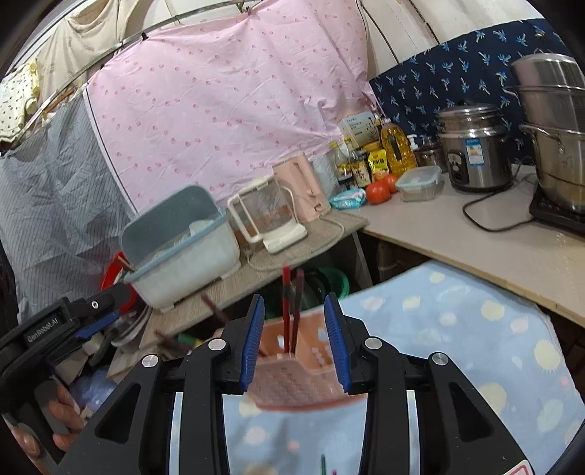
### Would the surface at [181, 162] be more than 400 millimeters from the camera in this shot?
Yes

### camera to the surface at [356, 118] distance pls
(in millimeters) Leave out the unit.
996

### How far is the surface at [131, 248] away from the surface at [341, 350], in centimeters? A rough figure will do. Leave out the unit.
87

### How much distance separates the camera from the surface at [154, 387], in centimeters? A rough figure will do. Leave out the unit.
5

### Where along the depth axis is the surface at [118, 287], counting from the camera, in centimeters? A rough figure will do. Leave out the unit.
14

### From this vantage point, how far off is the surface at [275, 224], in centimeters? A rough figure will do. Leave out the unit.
74

